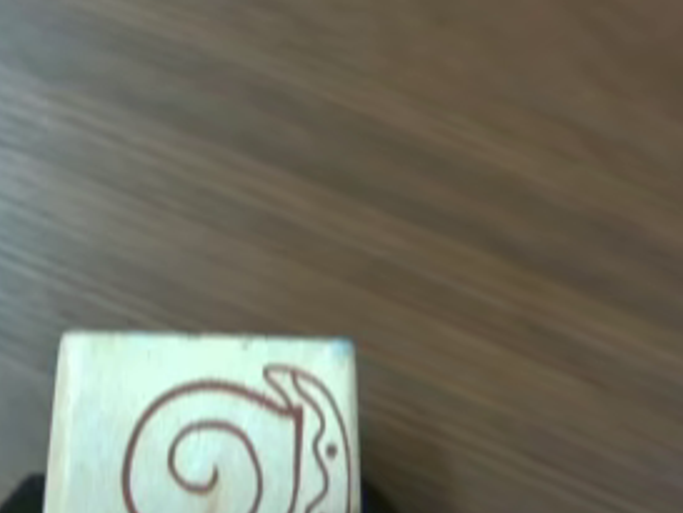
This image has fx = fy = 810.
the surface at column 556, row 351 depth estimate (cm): 13.3
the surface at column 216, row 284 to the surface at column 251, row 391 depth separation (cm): 4.8
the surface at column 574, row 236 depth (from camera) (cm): 13.8
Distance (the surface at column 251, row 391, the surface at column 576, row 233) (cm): 7.7
